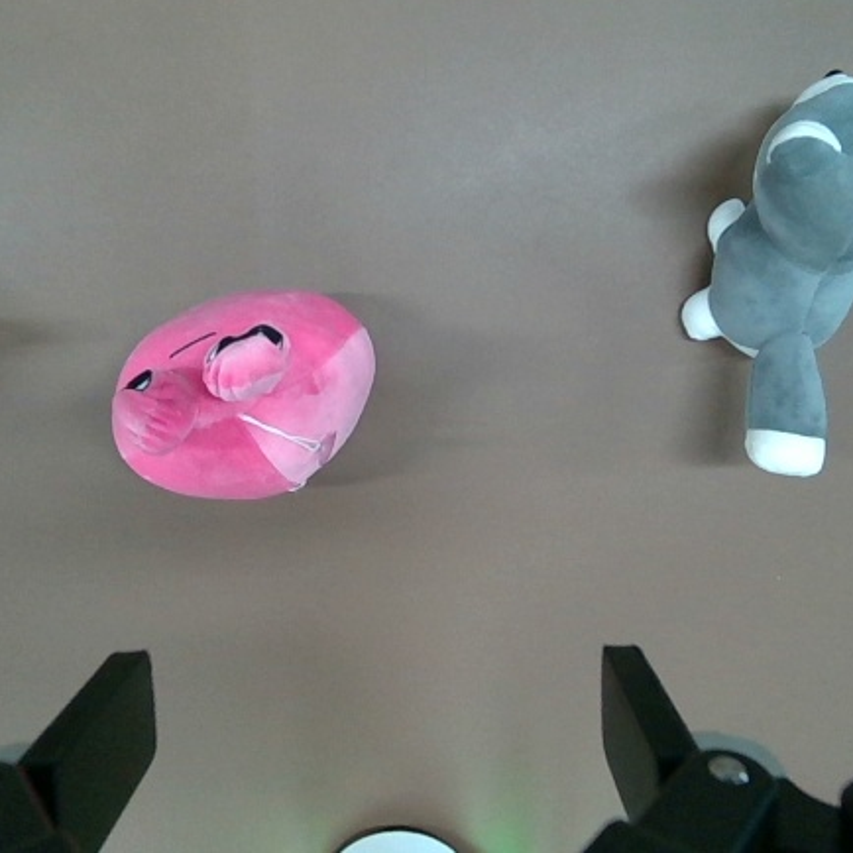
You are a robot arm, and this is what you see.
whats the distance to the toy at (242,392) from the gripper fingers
Measured at the fingertips, my distance to the toy at (242,392) is 28.7 centimeters.
